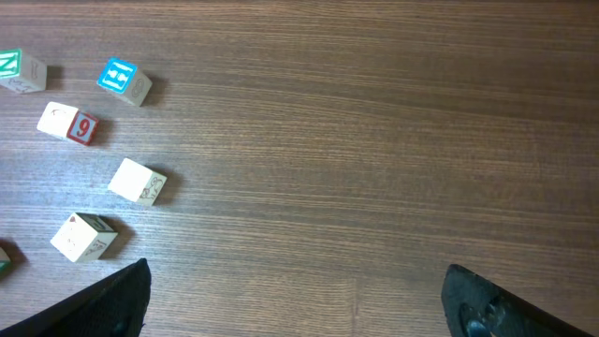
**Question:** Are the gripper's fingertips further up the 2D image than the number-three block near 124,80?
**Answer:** no

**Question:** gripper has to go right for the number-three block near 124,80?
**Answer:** no

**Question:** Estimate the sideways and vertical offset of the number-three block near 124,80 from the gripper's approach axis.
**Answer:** left: 16.4 cm, up: 2.8 cm

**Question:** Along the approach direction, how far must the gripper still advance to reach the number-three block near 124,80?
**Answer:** 22.0 cm

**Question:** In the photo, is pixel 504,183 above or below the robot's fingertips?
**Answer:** above

